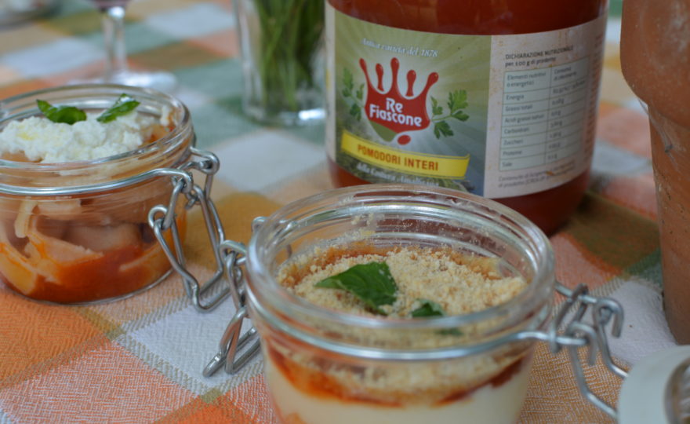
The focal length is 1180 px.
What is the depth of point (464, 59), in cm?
42.8
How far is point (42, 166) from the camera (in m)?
0.415
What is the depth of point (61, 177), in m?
0.419
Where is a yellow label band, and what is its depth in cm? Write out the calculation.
Location: (404, 159)
Edges: (340, 147), (466, 172)
Size in pixels = √((466 - 340)² + (172 - 147)²) = 128 px
Real size ≈ 4.9 cm
Depth = focal length × real size / size in pixels = 1180 × 4.9 / 128 = 45.2 cm
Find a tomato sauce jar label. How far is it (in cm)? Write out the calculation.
Location: (463, 106)
Edges: (328, 99), (594, 111)
Size in pixels = √((594 - 328)² + (111 - 99)²) = 266 px
Real size ≈ 10.0 cm
Depth = focal length × real size / size in pixels = 1180 × 10.0 / 266 = 44.4 cm
